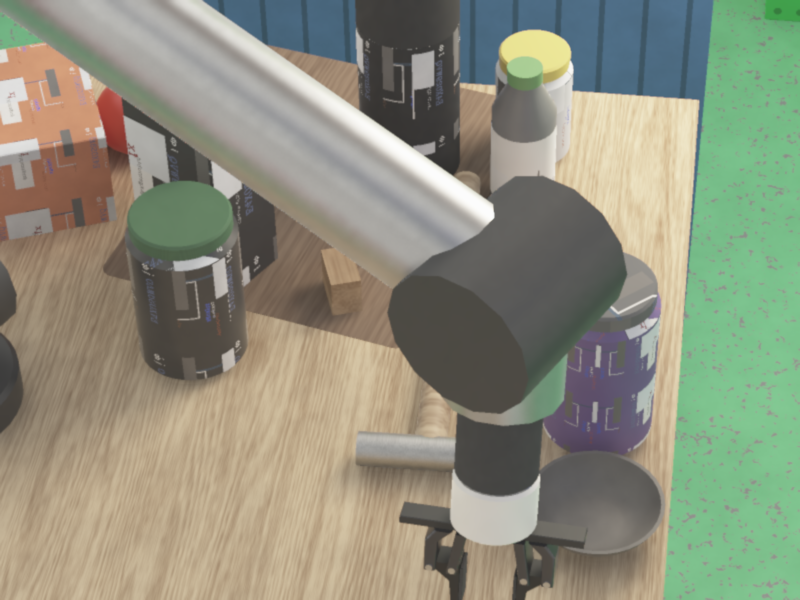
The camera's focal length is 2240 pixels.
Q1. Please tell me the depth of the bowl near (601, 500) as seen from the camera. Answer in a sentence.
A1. I'd estimate 1.69 m.

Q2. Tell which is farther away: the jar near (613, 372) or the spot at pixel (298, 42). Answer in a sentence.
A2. The spot at pixel (298, 42) is the more distant one.

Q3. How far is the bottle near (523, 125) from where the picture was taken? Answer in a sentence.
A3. It's 1.86 m away.

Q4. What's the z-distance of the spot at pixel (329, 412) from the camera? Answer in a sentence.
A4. It's about 1.77 m away.

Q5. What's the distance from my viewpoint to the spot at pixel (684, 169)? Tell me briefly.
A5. About 1.98 m from the camera.

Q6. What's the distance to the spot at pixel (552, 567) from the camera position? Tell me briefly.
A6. About 1.44 m from the camera.

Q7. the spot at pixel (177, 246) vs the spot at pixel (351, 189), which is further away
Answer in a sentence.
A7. The spot at pixel (177, 246) is the farther one.

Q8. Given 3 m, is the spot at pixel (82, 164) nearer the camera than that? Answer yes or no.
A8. Yes.

